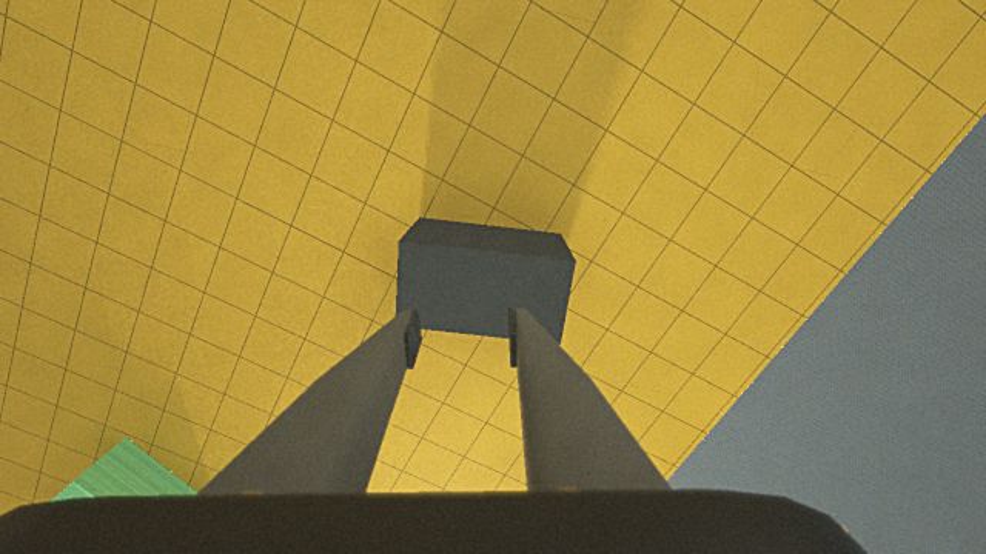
From the TCP, which is closer: the box at (482, 277) or the spot at pixel (251, 208)?
=> For the box at (482, 277) versus the spot at pixel (251, 208), the item nearer the tool tip is the box at (482, 277).
For a straight-on approach to the spot at pixel (806, 160), what lateral and vertical repositioning does the gripper need first?
=> For a straight-on approach to the spot at pixel (806, 160), shift the end effector 20.8 cm to the right and 2.7 cm up.
Estimate how far the spot at pixel (731, 320) sits to the left or right of the gripper tips.
=> The lateral shift required before the jaws line up with the spot at pixel (731, 320) is 18.0 cm to the right.
